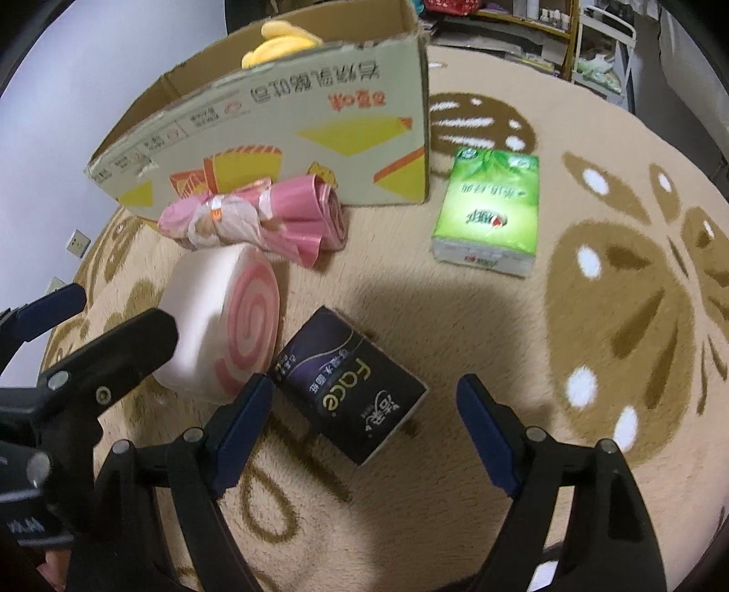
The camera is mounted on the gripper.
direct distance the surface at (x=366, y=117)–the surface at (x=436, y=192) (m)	0.079
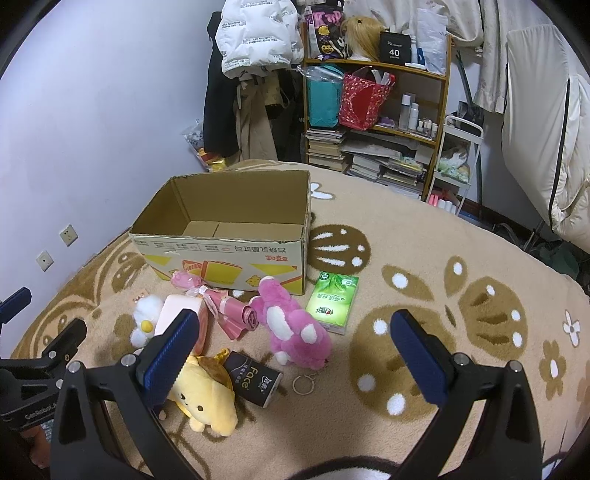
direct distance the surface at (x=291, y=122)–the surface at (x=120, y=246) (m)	1.102
